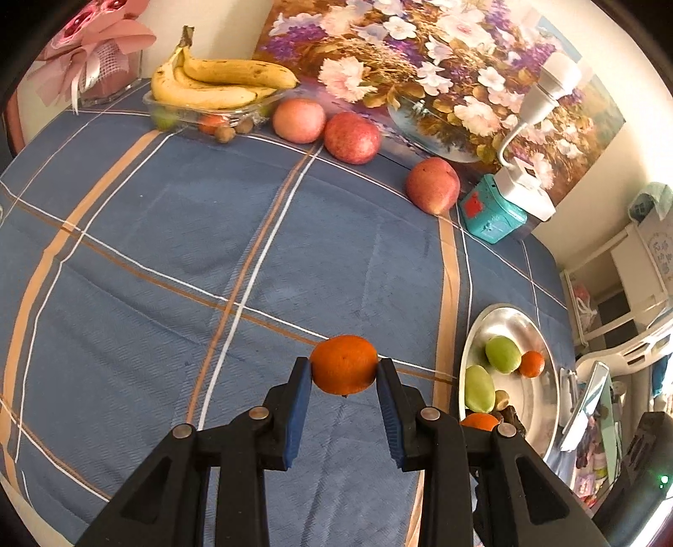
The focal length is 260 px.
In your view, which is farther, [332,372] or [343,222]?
[343,222]

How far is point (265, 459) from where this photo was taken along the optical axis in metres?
0.062

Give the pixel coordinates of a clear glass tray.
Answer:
[202,112]

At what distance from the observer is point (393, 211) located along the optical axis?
30.8 centimetres

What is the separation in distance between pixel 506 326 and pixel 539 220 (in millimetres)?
271

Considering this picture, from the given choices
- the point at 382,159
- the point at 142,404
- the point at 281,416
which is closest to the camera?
the point at 281,416

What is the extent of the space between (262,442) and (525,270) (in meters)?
0.511

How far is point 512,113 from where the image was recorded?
25.5cm

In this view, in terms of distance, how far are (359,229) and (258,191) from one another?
0.387ft

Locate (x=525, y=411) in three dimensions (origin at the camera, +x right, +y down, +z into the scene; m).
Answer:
(0.260, 0.162, 0.266)

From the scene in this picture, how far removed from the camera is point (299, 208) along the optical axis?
0.852 ft

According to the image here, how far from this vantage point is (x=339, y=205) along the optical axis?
0.280 m

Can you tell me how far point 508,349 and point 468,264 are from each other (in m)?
0.128

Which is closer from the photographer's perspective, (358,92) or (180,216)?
(180,216)

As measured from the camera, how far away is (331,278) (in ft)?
0.789

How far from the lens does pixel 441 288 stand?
28.1 cm

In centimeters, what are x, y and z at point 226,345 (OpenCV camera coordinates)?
(-8.8, 3.9, 18.3)

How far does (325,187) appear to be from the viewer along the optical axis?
28.5cm
